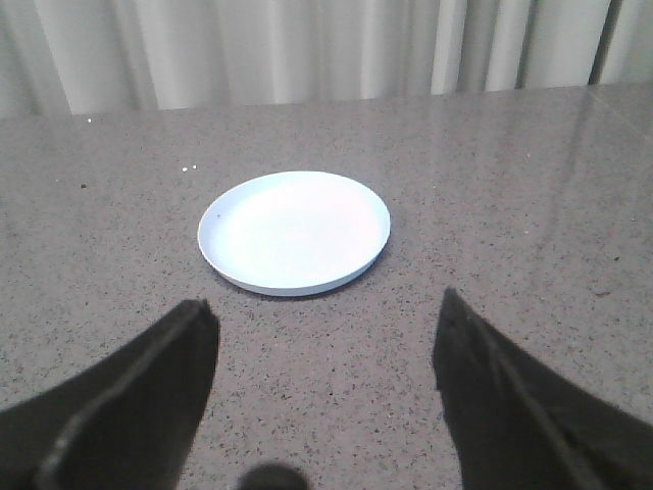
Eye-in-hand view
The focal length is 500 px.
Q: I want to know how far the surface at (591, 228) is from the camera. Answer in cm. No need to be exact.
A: About 49 cm.
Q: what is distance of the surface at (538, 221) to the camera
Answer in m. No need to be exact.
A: About 0.50 m.
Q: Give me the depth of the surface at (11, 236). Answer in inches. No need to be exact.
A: About 20 in.
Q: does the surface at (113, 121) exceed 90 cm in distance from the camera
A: No.
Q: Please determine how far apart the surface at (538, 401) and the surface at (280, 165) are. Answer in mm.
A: About 548 mm.
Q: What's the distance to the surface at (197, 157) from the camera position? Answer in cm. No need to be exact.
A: About 63 cm.
